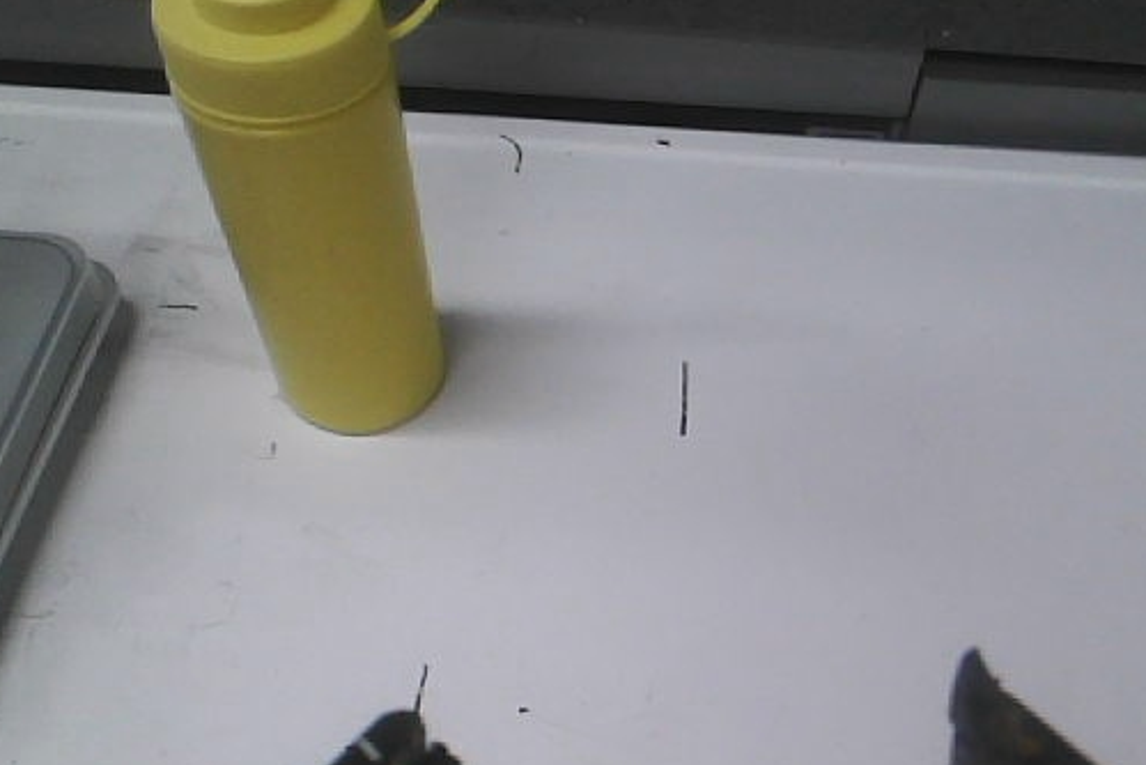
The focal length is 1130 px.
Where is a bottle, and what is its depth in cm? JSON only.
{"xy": [272, 37], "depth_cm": 30.2}
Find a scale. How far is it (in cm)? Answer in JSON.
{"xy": [35, 313], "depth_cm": 40.8}
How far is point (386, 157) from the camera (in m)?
0.340
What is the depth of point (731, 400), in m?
0.451
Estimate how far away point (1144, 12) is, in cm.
47.7
